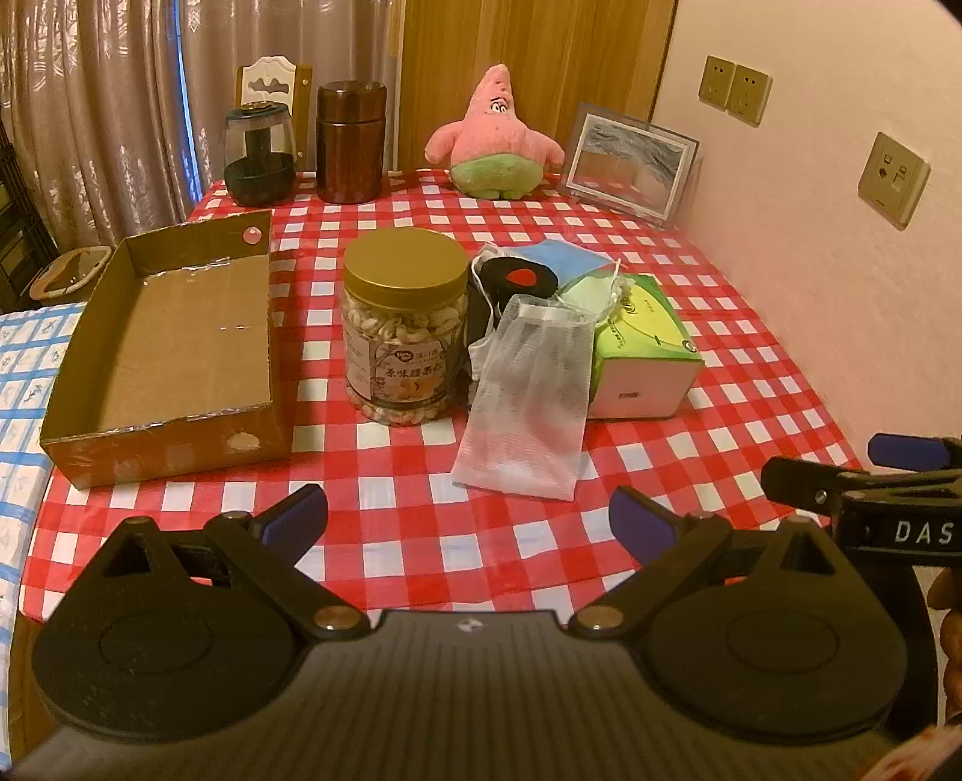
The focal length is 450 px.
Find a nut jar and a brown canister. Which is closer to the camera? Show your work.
Nut jar: pixel (406, 277), depth ≈ 29.7 cm
Brown canister: pixel (349, 107), depth ≈ 55.8 cm
Comparison: 29.7 < 55.8
Answer: nut jar
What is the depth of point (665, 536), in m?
0.099
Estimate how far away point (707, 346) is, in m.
0.490
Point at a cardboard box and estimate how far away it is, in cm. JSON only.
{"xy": [646, 364], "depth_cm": 34.4}
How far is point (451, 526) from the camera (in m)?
0.314
